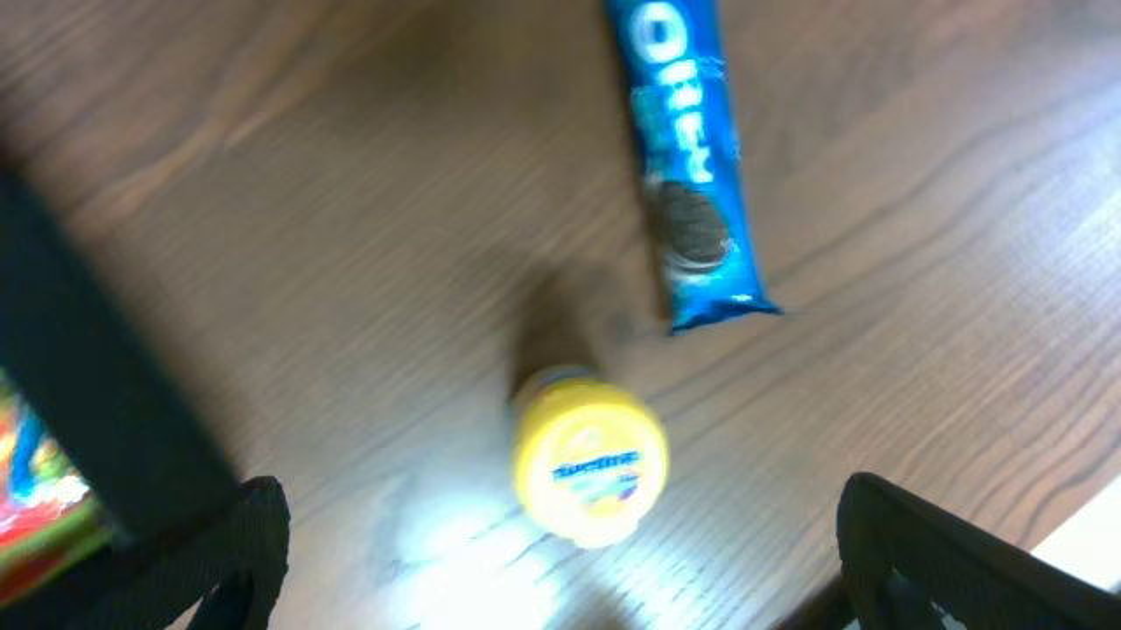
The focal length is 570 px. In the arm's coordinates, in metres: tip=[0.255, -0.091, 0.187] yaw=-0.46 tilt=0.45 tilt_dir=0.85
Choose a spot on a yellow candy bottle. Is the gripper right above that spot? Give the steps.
Yellow candy bottle: at (589, 443)
Where the gripper would land: (509, 380)
Error right in the picture ≈ 0.025 m
Error up in the picture ≈ -0.012 m
Picture right, in the arm's axes = (cos(yaw), sin(yaw)) = (cos(-0.46), sin(-0.46)) = (0.896, -0.444)
Picture up, in the arm's axes = (-sin(yaw), cos(yaw)) = (0.444, 0.896)
Move = error right * picture right + error up * picture up = 0.025 * (0.896, -0.444) + (-0.012) * (0.444, 0.896) = (0.017, -0.022) m
Goal = tip + move = (0.255, -0.091) + (0.017, -0.022) = (0.272, -0.113) m
Distance to move = sqrt(0.017^2 + (-0.022)^2) = 0.028 m
Lined up (within 0.02 m)? 0.028 >= 0.02, so no
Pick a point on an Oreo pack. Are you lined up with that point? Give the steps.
Oreo pack: at (668, 28)
Where the gripper would land: (509, 380)
Error right in the picture ≈ 0.069 m
Error up in the picture ≈ 0.166 m
Picture right, in the arm's axes = (cos(yaw), sin(yaw)) = (cos(-0.46), sin(-0.46)) = (0.896, -0.444)
Picture up, in the arm's axes = (-sin(yaw), cos(yaw)) = (0.444, 0.896)
Move = error right * picture right + error up * picture up = 0.069 * (0.896, -0.444) + 0.166 * (0.444, 0.896) = (0.136, 0.118) m
Goal = tip + move = (0.255, -0.091) + (0.136, 0.118) = (0.391, 0.027) m
Distance to move = sqrt(0.136^2 + 0.118^2) = 0.180 m
Lined up (within 0.02 m)? 0.180 >= 0.02, so no
